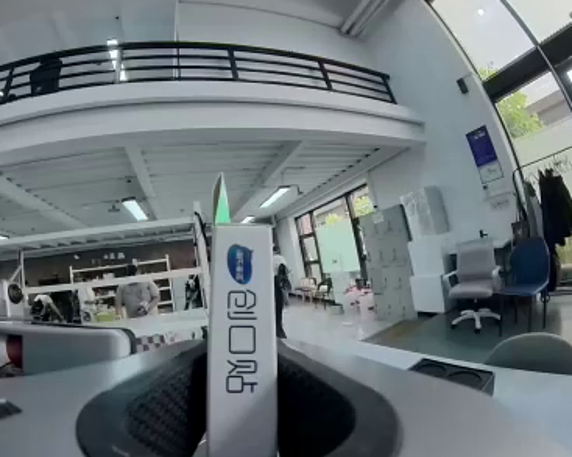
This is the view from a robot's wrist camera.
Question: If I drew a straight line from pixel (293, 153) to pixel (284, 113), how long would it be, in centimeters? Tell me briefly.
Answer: Going straight from pixel (293, 153) to pixel (284, 113) covers 75.3 centimeters.

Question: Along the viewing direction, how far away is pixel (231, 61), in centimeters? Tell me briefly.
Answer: Measured from the camera, pixel (231, 61) is 242.9 centimeters away.

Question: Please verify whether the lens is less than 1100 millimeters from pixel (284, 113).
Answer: no

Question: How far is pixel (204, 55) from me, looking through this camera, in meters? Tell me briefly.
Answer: The z-distance from the camera to pixel (204, 55) is 2.343 meters.

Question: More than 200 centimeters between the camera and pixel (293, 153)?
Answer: yes

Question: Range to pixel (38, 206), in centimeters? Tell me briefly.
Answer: The camera is separated from pixel (38, 206) by 254.2 centimeters.

